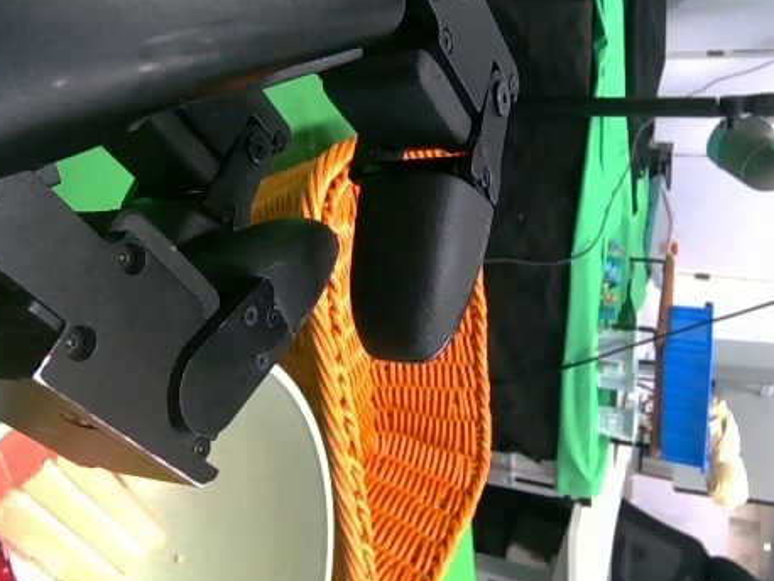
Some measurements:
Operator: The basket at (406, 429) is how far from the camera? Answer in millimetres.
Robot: 500 mm
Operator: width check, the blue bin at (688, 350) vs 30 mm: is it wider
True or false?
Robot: True
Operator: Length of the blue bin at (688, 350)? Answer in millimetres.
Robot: 259 mm
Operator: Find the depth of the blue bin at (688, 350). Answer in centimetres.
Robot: 107.2 cm
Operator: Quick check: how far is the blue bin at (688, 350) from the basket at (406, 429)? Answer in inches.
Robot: 28.6 in
